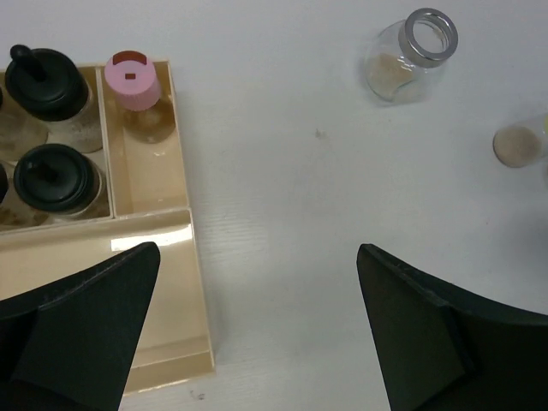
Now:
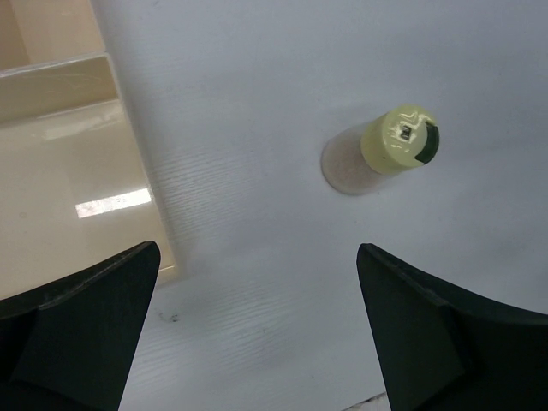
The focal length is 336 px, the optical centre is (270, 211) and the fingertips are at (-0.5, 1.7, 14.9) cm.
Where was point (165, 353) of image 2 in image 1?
out of view
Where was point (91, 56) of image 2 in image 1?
[178, 208]
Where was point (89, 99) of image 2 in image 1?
[169, 223]
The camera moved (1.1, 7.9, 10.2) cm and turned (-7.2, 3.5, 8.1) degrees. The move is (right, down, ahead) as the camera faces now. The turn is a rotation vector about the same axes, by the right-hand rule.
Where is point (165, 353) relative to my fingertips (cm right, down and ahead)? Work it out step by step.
Same point in image 1: out of view, so can't triangulate
Estimated depth: about 29.3 cm
Right of the camera = (x - centre x) * depth / focal length = (165 - 270) * 29.3 / 336 = -9.2 cm
Down from the camera = (y - centre y) * depth / focal length = (353 - 211) * 29.3 / 336 = 12.4 cm
From the fingertips = (right, down, depth) - fingertips = (-9.2, 12.4, 29.3) - (-0.5, 1.7, 14.9) = (-8.7, 10.7, 14.4) cm
Would closing now pinch that exact spot? no
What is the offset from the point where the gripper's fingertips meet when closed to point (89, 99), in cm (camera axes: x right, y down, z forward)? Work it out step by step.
Same point in image 1: (169, 223)
Lens distortion: small
With the camera's turn undone = (169, 223) rotated by (7.2, -3.5, -8.1) degrees = (146, 197)
Shift in y = 197 - 99 = 98 px
Pixels from centre = 197 - 211 = -14 px
Depth = (focal length * move down - pixels from centre * move ahead) / shift = (336 * 7.9 - (-14) * 10.2) / 98 = (2654.4 - (-142.8)) / 98 = 2797.2 / 98 = 28.5 cm
Right of the camera: about -15.6 cm
Down from the camera: about -9.6 cm
From the fingertips = (right, down, depth) - fingertips = (-15.6, -9.6, 28.5) - (-0.5, 1.7, 14.9) = (-15.1, -11.3, 13.6) cm
Would closing now pinch that exact spot? no
